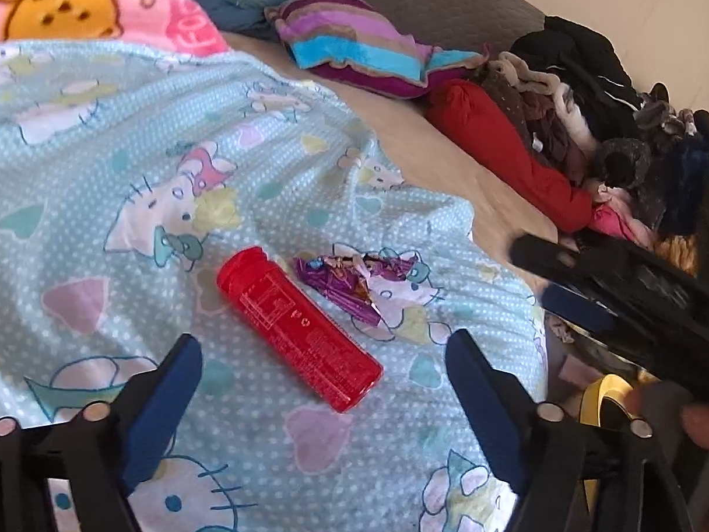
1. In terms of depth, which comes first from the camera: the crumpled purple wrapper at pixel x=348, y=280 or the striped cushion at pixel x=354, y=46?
the crumpled purple wrapper
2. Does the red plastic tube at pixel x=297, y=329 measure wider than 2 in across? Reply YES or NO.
NO
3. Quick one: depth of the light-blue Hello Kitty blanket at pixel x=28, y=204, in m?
0.155 m
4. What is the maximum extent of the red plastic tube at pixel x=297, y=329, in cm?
9.4 cm
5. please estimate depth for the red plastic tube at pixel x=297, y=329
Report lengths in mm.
164 mm
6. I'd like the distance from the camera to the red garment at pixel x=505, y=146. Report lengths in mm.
717 mm
